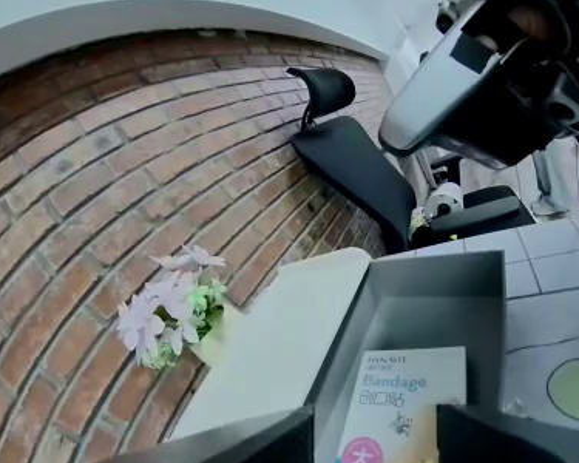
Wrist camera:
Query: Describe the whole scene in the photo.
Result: An open grey box with a package labelled "Bandage" inside sits in the foreground, with pale pink flowers and green blooms beside it. Behind are a brick wall and a black chair with a headrest. Part of a robotic-looking silver and black device is at the upper right.
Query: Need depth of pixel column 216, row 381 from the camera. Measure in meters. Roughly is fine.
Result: It's about 0.21 metres away.
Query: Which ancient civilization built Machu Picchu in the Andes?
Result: The Inca civilization built Machu Picchu.
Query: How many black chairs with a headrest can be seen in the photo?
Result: There is one black chair with a headrest.
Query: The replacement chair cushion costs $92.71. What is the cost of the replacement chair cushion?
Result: The replacement chair cushion costs $92.71.
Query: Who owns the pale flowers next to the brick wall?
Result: The photo can't tell us that.
